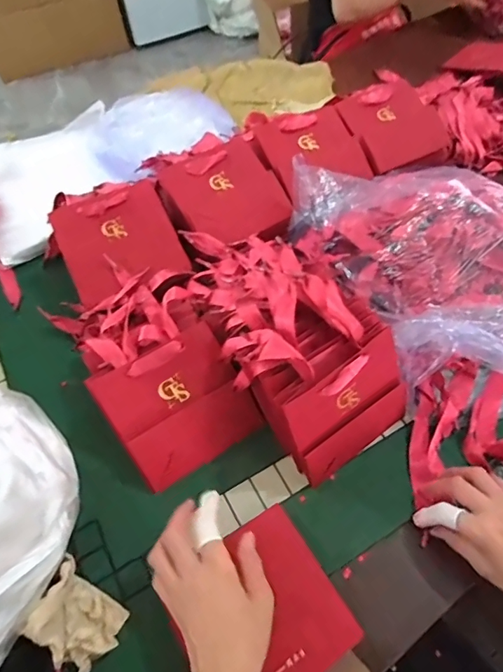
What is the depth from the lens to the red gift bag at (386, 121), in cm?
71.9
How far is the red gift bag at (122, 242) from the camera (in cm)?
58.9
